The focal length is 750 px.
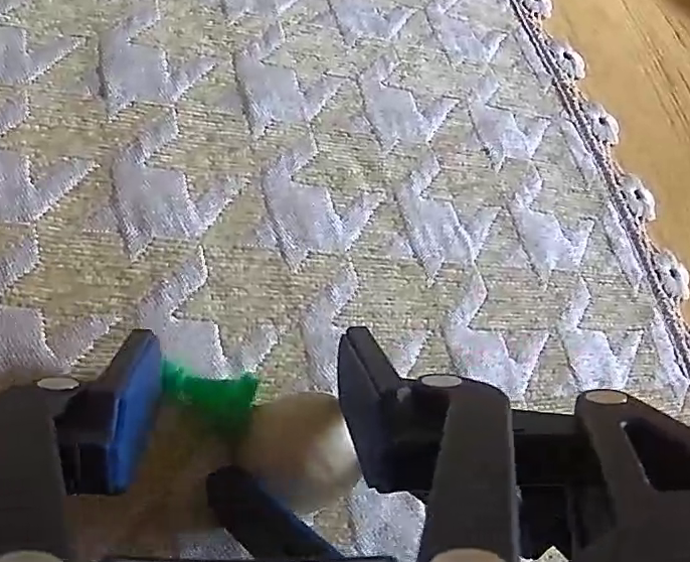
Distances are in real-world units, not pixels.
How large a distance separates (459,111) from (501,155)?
0.02m

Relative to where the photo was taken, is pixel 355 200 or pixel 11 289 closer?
pixel 11 289

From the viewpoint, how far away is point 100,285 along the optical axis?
17.9 centimetres

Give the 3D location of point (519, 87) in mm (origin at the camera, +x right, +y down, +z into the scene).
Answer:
(70, -74, 287)

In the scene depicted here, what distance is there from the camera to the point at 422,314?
21.6 centimetres

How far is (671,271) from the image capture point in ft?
0.90

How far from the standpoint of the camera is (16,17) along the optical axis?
0.666 feet

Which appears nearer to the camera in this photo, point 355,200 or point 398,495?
point 398,495

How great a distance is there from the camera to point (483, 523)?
0.08 metres

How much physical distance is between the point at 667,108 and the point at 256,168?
0.725 ft

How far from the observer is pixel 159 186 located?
7.84 inches

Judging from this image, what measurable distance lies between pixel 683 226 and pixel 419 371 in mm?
155

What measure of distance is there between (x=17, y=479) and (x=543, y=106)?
0.843ft

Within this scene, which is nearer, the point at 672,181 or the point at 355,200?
the point at 355,200

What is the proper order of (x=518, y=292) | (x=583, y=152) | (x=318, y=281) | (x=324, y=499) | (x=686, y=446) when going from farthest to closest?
1. (x=583, y=152)
2. (x=518, y=292)
3. (x=318, y=281)
4. (x=324, y=499)
5. (x=686, y=446)

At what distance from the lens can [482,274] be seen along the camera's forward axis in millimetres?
233

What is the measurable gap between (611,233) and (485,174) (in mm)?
57

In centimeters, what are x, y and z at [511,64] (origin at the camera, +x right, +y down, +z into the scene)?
(6.9, -8.5, 29.1)

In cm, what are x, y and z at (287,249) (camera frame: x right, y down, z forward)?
(-1.6, -0.9, 20.7)

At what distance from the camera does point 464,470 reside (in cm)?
9.0

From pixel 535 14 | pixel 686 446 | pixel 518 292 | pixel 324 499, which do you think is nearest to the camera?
pixel 686 446

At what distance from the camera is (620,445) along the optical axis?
9.0cm

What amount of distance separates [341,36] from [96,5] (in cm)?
8.7
